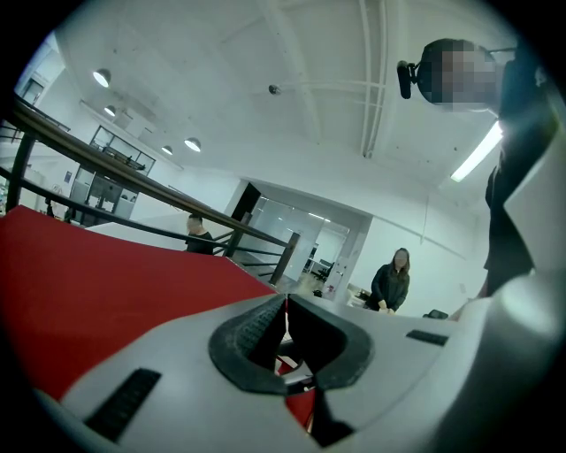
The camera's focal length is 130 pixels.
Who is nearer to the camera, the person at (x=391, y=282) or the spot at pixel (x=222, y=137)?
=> The person at (x=391, y=282), by the look of it.
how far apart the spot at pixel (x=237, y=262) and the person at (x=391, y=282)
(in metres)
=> I get 1.854 metres.
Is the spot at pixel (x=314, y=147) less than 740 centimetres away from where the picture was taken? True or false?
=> true
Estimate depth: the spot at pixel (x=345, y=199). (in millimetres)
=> It's roughly 2482 millimetres from the lens.
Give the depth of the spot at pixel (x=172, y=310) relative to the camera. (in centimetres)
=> It's about 25.8 centimetres away.
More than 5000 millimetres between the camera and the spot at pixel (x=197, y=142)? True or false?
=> false
